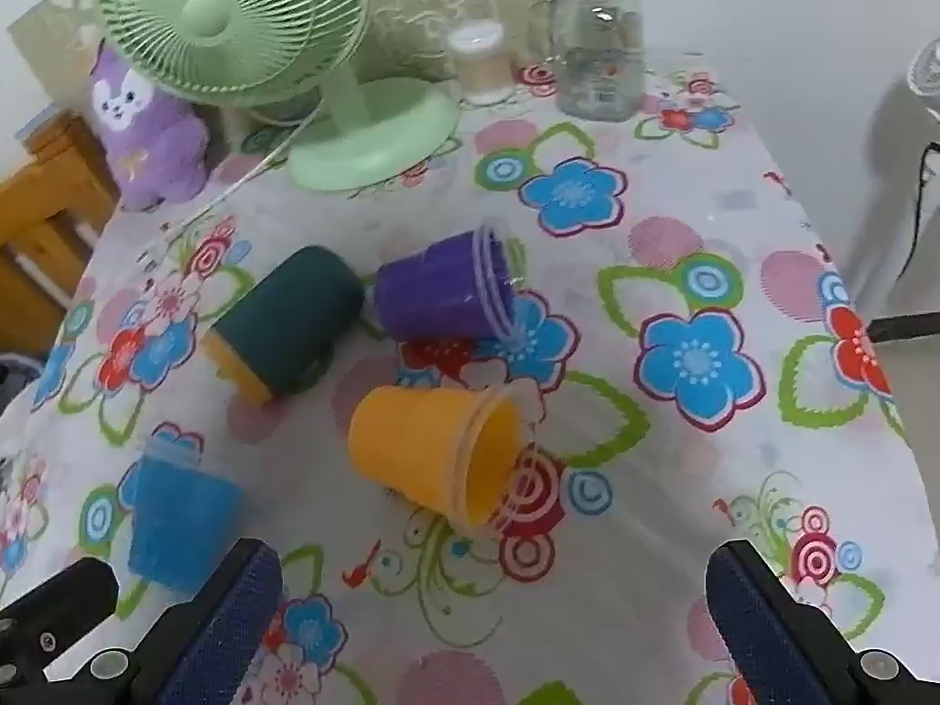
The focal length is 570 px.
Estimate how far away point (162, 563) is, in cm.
26.6
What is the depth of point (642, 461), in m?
0.307
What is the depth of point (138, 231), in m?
0.532
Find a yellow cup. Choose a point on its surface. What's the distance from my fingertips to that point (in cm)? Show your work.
Where the fingertips would meet: at (497, 545), depth ≈ 12.9 cm
Yellow cup: at (448, 449), depth ≈ 25.6 cm
Ahead = object depth − fingertip depth = 25.6 − 12.9 = 12.7 cm
Right of the fingertips ≈ -2.1 cm
Down from the fingertips ≈ -1.0 cm
Distance = √(ahead² + right² + down²) = √(12.7² + (-2.1)² + (-1.0)²) = 12.9 cm
